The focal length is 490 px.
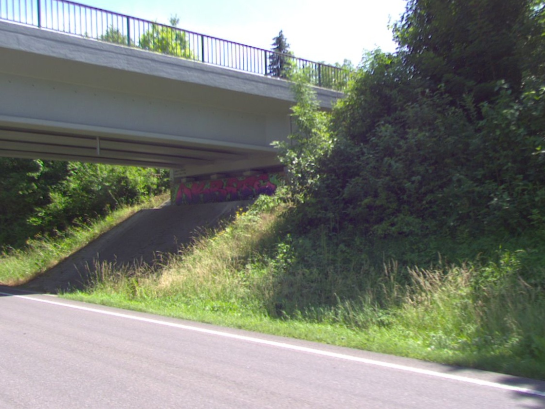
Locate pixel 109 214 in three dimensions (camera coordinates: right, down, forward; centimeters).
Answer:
(-873, 57, 2626)

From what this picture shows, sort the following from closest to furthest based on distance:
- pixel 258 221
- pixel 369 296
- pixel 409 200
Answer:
pixel 369 296, pixel 409 200, pixel 258 221

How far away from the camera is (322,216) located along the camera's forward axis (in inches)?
504

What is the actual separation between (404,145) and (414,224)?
7.45 feet

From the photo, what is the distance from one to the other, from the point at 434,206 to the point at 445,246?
1.37 metres

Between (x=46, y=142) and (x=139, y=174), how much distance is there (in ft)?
32.2

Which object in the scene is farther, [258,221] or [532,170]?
[258,221]

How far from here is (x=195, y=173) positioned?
77.3 feet

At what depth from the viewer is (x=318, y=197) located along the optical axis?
13469 mm

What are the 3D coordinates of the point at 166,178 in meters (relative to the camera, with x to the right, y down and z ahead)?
(-6.30, -1.45, 29.01)

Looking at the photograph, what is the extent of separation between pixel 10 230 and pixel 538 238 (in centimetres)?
2840

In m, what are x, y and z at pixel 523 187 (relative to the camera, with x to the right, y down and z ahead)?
(5.21, -0.34, 10.02)

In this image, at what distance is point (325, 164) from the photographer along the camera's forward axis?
1361cm

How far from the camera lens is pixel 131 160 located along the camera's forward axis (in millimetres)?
21085

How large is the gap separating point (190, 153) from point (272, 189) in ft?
11.9

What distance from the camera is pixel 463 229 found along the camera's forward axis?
10650mm

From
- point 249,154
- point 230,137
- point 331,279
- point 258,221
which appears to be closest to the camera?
point 331,279

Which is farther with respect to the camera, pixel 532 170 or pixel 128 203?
pixel 128 203

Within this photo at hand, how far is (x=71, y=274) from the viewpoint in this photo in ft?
68.5

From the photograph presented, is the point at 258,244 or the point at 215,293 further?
the point at 258,244

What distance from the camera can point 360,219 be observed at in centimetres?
1253

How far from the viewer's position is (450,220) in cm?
1088

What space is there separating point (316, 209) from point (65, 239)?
18000 mm
